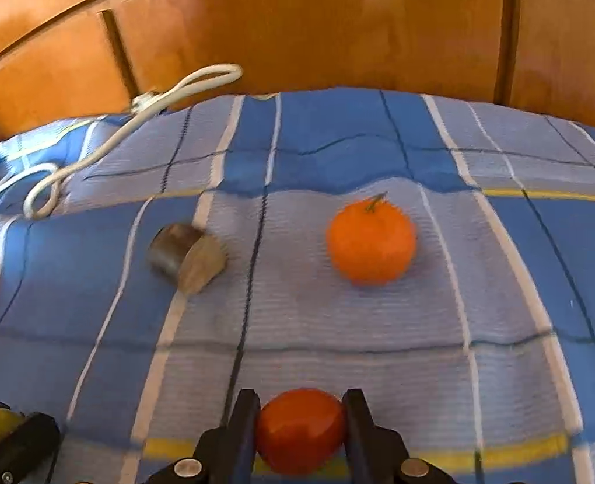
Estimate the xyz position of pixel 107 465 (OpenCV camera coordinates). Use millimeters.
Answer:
(-77, 84, 107)

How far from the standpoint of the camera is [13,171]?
35.5cm

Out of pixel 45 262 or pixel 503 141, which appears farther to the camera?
pixel 503 141

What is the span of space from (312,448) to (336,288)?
0.264 ft

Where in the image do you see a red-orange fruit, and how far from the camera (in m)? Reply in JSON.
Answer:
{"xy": [302, 431], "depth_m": 0.091}

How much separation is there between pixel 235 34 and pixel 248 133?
0.121 metres

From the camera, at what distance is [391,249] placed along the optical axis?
0.144 metres

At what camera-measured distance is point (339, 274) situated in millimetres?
165

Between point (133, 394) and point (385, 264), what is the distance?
12.0cm

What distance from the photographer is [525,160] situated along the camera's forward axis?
0.226m

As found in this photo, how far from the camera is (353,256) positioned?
0.148 m

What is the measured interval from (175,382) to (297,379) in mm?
51

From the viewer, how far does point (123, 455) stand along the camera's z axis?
0.361 ft

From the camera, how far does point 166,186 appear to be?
0.238 m

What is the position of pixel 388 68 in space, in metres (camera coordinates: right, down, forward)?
(0.087, -0.174, 0.317)

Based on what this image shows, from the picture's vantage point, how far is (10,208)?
0.819 feet

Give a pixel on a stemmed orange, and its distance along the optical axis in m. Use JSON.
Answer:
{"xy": [370, 244], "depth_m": 0.145}

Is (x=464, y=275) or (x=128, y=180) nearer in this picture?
(x=464, y=275)

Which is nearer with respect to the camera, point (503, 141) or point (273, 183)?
point (273, 183)
